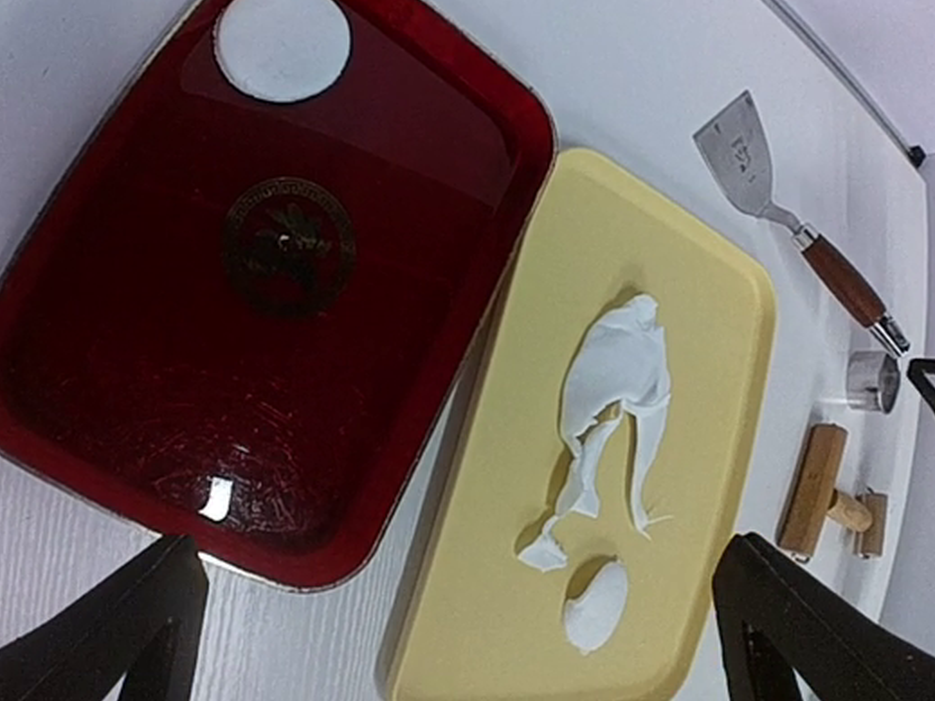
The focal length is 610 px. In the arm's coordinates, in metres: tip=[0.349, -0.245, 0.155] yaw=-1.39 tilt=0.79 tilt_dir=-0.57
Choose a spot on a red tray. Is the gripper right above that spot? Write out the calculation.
Red tray: at (123, 381)
Going straight down, the gripper lands at: (245, 431)
Offset right in the picture: about -0.046 m
Offset up in the picture: about 0.019 m
Picture right, in the arm's axes = (cos(yaw), sin(yaw)) = (cos(-1.39), sin(-1.39)) = (0.180, -0.984)
Picture up, in the arm's axes = (-sin(yaw), cos(yaw)) = (0.984, 0.180)
Move = offset right * picture right + offset up * picture up = -0.046 * (0.180, -0.984) + 0.019 * (0.984, 0.180) = (0.010, 0.049) m
Goal = tip + move = (0.349, -0.245) + (0.010, 0.049) = (0.359, -0.196) m
Distance to move = sqrt(0.010^2 + 0.049^2) = 0.050 m
Lined up (within 0.02 m)? 0.050 >= 0.02, so no
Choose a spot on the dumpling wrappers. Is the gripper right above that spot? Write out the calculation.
Dumpling wrappers: at (281, 40)
Going straight down, the gripper lands at: (245, 431)
Offset right in the picture: about 0.005 m
Offset up in the picture: about 0.154 m
Picture right, in the arm's axes = (cos(yaw), sin(yaw)) = (cos(-1.39), sin(-1.39)) = (0.180, -0.984)
Picture up, in the arm's axes = (-sin(yaw), cos(yaw)) = (0.984, 0.180)
Move = offset right * picture right + offset up * picture up = 0.005 * (0.180, -0.984) + 0.154 * (0.984, 0.180) = (0.152, 0.023) m
Goal = tip + move = (0.349, -0.245) + (0.152, 0.023) = (0.501, -0.222) m
Distance to move = sqrt(0.152^2 + 0.023^2) = 0.154 m
Lined up (within 0.02 m)? 0.154 >= 0.02, so no
